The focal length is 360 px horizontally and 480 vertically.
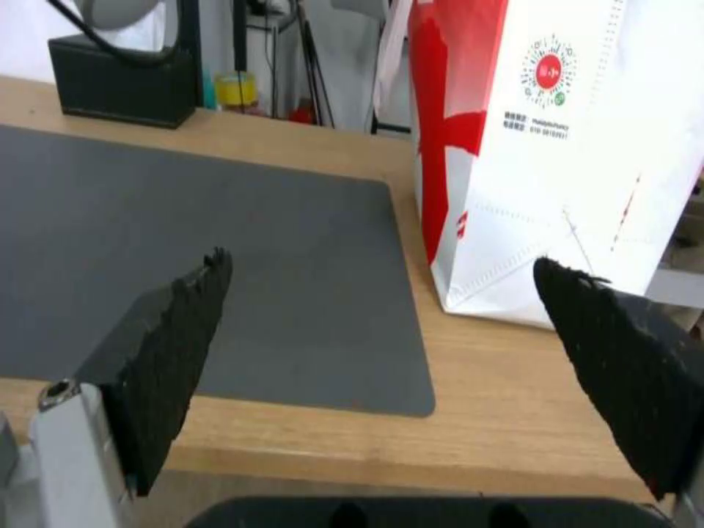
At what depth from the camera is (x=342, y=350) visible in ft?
1.148

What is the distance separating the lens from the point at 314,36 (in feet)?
8.772

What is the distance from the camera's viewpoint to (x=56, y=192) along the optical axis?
0.461 meters

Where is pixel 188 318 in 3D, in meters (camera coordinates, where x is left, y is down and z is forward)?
(0.045, 0.011, 0.095)

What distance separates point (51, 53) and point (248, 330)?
1.919 feet

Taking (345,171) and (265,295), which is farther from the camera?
(345,171)

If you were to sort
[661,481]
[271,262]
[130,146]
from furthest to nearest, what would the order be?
[130,146] → [271,262] → [661,481]

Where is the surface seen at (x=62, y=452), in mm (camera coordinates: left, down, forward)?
(50, 24, 61)

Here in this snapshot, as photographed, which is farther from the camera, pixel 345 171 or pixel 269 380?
pixel 345 171

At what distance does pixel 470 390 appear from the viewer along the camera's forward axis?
34.0cm

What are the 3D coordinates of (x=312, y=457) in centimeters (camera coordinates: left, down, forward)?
(3.3, 11.3, 28.0)

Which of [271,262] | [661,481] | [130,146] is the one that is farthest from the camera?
[130,146]

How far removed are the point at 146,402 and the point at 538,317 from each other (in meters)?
0.396

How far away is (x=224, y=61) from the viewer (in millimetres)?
1298

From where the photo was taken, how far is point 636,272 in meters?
0.361

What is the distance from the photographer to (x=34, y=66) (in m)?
0.755

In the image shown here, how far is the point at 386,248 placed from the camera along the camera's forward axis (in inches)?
19.03

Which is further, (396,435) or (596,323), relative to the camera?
(396,435)

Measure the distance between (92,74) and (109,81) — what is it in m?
0.029

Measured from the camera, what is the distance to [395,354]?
0.357 metres

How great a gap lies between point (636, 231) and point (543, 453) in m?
0.189

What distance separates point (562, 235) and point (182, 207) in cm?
45.7

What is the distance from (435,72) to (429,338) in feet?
0.680
